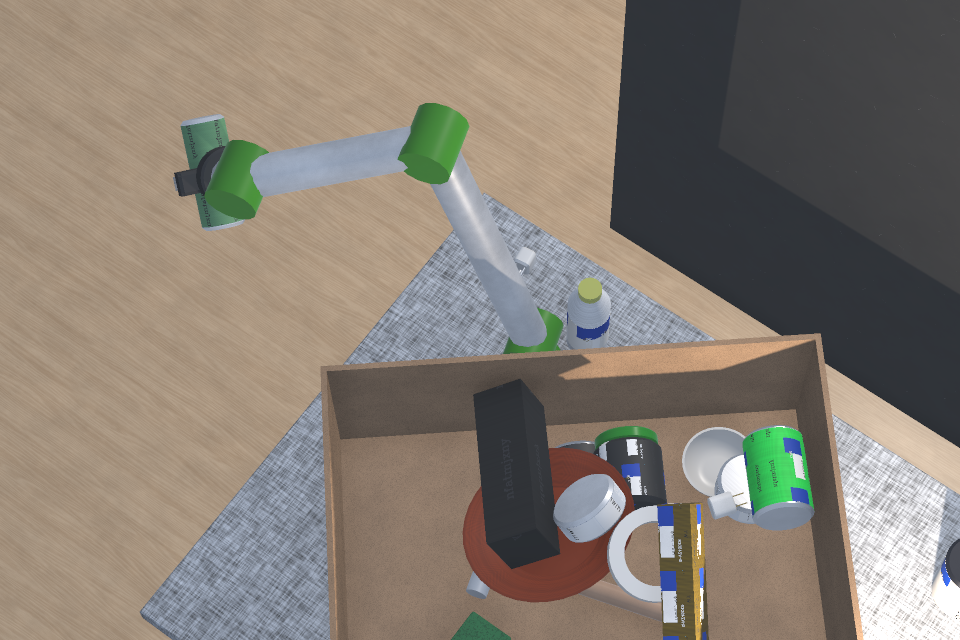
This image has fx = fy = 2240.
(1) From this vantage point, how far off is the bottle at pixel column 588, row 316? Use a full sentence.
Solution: The bottle at pixel column 588, row 316 lies at roughly 2.81 metres from the camera.
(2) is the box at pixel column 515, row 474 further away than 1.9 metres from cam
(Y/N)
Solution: Y
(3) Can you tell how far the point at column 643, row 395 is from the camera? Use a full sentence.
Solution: The picture puts the point at column 643, row 395 at a depth of 2.80 metres.
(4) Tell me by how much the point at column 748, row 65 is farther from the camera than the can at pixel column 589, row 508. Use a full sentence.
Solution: Seen from the camera, the point at column 748, row 65 lies further off than the can at pixel column 589, row 508 by about 0.43 metres.
